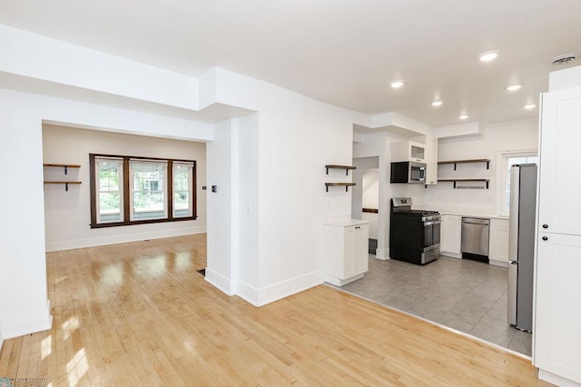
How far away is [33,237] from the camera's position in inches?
109

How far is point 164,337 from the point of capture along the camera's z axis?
8.78 feet

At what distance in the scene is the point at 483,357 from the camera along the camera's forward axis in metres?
2.40

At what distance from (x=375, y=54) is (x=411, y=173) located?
3116 millimetres

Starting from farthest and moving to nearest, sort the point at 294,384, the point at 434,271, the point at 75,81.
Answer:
the point at 434,271, the point at 75,81, the point at 294,384

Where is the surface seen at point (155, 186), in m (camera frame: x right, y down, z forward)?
(-3.56, -0.18, 7.36)

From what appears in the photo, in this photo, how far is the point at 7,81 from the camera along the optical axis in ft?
7.96

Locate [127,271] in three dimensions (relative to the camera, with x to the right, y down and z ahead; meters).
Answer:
(-2.70, 1.30, 4.64)

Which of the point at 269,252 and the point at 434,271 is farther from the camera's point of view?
the point at 434,271

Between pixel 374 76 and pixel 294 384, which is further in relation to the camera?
pixel 374 76

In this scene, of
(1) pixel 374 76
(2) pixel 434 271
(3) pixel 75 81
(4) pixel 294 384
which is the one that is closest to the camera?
(4) pixel 294 384

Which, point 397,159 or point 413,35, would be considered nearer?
point 413,35

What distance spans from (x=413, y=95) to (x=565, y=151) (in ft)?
7.20

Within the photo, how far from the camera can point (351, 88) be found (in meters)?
3.57

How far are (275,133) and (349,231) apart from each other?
1744mm

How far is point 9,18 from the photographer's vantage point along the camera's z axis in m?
2.12

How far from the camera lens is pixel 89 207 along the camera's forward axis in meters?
6.27

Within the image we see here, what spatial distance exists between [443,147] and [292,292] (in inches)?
194

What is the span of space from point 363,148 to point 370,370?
14.2 ft

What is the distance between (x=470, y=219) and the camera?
5450 millimetres

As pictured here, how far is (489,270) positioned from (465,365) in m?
3.21

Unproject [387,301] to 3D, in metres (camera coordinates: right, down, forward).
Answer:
(1.23, 1.37, 3.53)

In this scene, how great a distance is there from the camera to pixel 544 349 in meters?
2.10
